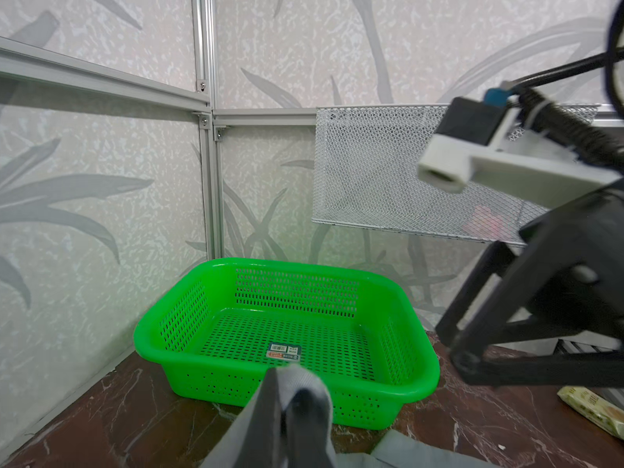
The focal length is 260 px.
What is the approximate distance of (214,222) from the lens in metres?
0.612

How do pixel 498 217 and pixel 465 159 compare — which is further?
pixel 498 217

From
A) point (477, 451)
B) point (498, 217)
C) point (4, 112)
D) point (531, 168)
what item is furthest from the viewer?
point (498, 217)

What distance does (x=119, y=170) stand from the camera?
0.389m

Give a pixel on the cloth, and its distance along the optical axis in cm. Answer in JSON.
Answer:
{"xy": [318, 385], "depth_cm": 8.1}

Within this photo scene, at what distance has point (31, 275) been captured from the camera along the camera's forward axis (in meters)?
0.289

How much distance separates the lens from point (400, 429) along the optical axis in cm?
34.1

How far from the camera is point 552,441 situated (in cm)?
35.2

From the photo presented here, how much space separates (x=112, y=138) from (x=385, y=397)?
485 mm

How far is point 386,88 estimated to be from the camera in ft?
1.617

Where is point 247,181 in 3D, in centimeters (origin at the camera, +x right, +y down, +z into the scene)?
(-15.2, -11.2, 59.5)

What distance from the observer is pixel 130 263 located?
1.397 feet

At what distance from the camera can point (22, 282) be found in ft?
0.923

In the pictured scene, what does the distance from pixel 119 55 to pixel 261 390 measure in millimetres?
494

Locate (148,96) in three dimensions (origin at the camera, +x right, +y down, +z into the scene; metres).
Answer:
(-0.258, -0.200, 0.386)

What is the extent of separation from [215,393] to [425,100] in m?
0.545

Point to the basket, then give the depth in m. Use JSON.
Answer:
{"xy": [419, 389], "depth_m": 0.279}

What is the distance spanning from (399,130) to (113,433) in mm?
545

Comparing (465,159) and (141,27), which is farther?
(141,27)
